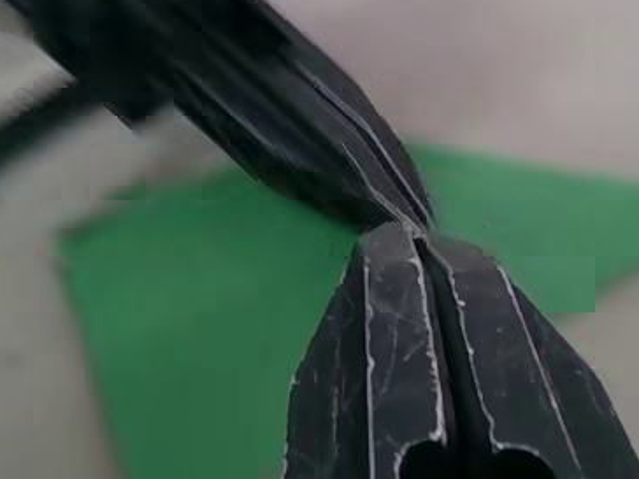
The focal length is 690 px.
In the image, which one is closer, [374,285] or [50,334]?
[374,285]

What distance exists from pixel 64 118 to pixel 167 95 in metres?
0.036

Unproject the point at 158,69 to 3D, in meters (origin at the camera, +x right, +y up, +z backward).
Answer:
(-0.038, 0.040, -0.162)

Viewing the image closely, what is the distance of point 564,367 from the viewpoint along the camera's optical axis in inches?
2.62

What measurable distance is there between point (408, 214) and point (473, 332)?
0.322ft

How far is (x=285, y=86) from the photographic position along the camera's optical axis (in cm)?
15.7

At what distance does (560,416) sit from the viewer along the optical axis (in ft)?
0.204

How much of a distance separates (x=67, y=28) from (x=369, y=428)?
0.137 metres

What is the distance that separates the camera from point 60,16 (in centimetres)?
16.1

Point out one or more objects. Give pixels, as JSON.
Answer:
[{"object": "paper", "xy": [215, 328]}]

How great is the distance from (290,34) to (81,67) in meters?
0.051

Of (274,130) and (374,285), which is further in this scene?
(274,130)

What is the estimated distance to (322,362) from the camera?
0.071 metres

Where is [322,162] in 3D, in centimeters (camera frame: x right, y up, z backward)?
(0.1, 1.8, -15.8)

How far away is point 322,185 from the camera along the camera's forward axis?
0.529ft

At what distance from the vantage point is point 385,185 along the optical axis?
6.15 inches

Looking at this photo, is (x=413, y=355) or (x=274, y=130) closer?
(x=413, y=355)

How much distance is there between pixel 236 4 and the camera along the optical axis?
6.16 inches
